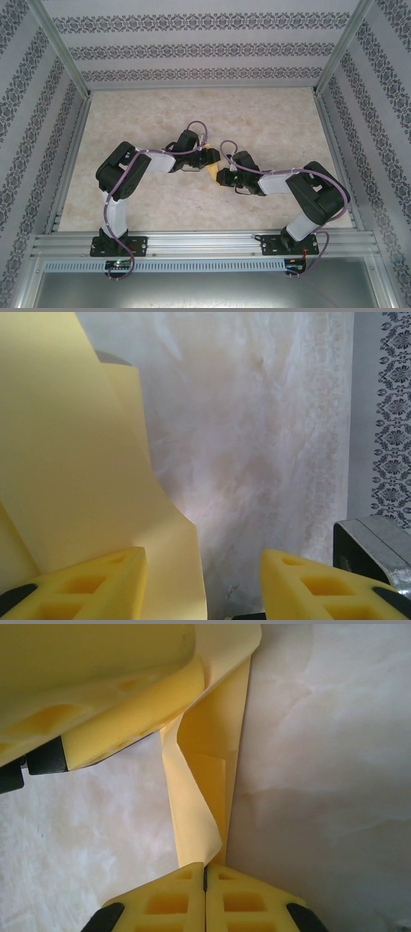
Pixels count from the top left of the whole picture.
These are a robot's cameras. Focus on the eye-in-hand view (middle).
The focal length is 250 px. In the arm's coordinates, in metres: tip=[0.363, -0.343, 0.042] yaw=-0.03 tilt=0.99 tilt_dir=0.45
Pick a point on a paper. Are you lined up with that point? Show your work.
Paper: at (70, 453)
Where the gripper would land if it went straight down: (164, 547)
Error right in the picture ≈ -0.038 m
Error up in the picture ≈ 0.040 m
Picture right, in the arm's axes = (cos(yaw), sin(yaw)) = (cos(-0.03), sin(-0.03)) = (1.000, -0.030)
Picture up, in the arm's axes = (-sin(yaw), cos(yaw)) = (0.030, 1.000)
Move = error right * picture right + error up * picture up = -0.038 * (1.000, -0.030) + 0.040 * (0.030, 1.000) = (-0.037, 0.041) m
New position = tip + move = (0.363, -0.343) + (-0.037, 0.041) = (0.326, -0.302) m
Length of the move = sqrt((-0.037)^2 + 0.041^2) = 0.055 m
Lined up (within 0.02 m)? 0.055 >= 0.02, so no
